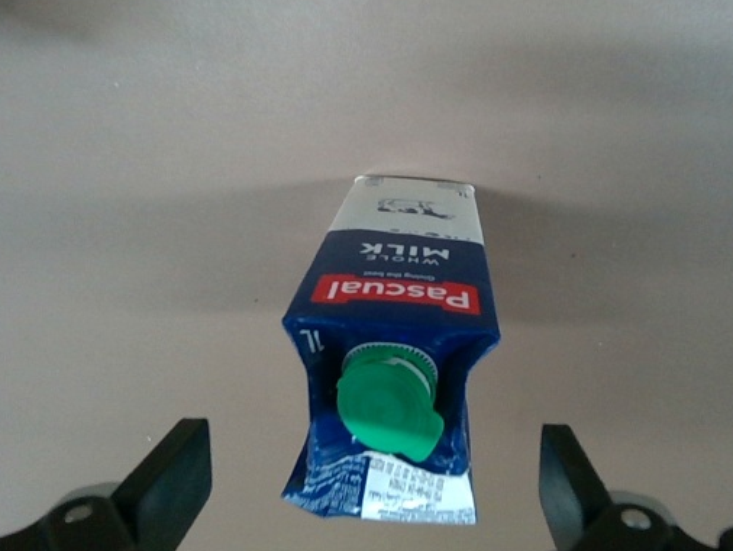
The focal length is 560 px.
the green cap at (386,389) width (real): 2.9 cm.
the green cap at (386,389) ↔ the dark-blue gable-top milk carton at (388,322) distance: 2.1 cm.
